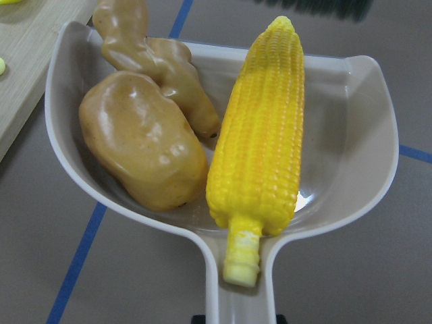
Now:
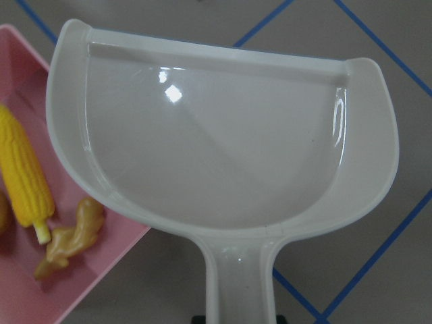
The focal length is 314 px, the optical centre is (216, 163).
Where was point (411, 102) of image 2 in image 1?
out of view
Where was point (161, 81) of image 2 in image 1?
out of view
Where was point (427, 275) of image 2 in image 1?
out of view
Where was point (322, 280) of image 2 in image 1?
out of view
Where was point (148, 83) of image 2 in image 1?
out of view
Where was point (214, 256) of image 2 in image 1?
moved
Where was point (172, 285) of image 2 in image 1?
out of view
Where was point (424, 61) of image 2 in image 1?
out of view
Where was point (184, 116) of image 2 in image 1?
out of view
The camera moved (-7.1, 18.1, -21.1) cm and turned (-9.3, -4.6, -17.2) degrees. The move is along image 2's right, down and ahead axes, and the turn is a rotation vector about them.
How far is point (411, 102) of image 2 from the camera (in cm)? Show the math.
In image 1: out of view, so can't triangulate
Depth by eye: about 48.8 cm
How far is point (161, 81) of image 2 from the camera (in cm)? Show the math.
In image 1: out of view, so can't triangulate
Depth by eye: about 24.2 cm
